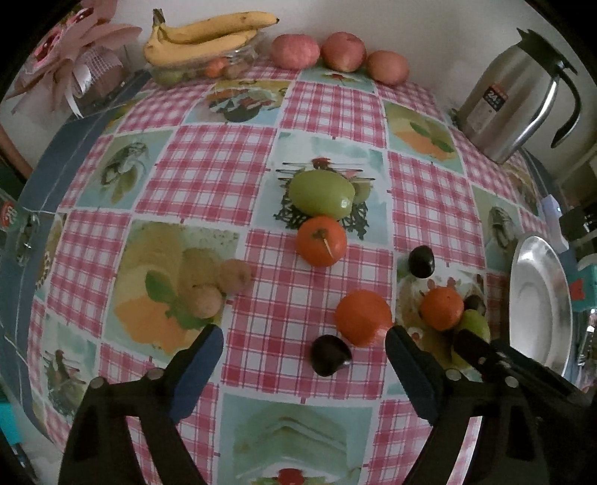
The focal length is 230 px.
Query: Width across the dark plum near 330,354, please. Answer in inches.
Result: roughly 1.1 inches
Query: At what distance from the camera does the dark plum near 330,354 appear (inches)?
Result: Estimated at 5.5 inches.
